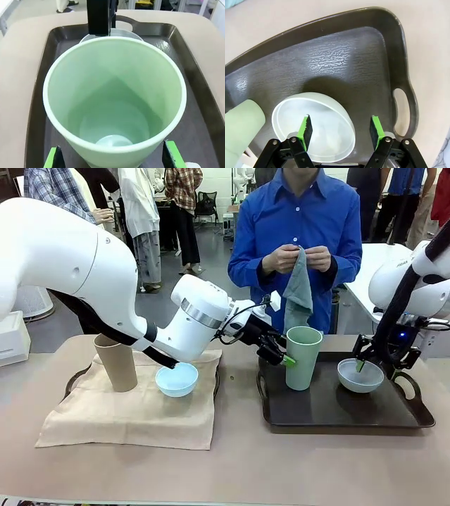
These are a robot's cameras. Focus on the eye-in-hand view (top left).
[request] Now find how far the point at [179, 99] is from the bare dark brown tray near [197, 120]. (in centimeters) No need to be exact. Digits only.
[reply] 20
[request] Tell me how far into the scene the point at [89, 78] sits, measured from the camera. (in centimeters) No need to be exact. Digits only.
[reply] 15
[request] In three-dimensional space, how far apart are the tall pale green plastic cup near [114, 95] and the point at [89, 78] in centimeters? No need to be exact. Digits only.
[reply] 3
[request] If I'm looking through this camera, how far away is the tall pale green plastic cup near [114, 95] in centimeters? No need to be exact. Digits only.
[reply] 17
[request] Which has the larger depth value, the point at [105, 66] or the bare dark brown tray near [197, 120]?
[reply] bare dark brown tray near [197, 120]
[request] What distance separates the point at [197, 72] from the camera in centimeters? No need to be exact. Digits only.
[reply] 31
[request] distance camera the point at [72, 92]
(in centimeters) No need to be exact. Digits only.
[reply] 14
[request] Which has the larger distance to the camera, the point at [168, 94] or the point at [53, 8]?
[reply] point at [53, 8]
